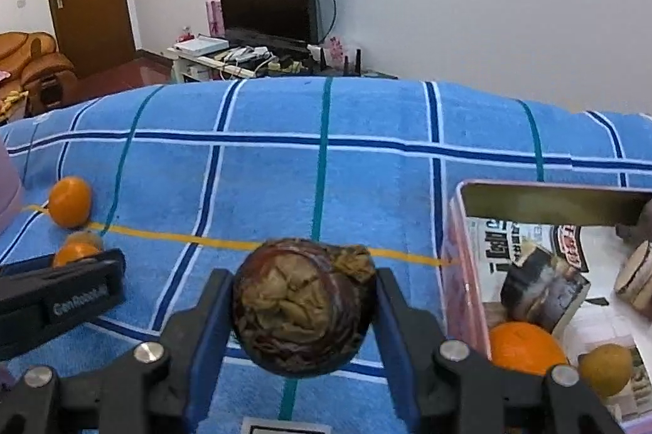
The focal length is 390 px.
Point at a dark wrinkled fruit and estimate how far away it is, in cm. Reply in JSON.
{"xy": [304, 297], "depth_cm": 9.8}
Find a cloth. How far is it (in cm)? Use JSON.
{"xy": [196, 173], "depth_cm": 27.2}
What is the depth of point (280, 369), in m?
0.098
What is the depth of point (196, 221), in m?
0.256
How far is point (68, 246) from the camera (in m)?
0.198
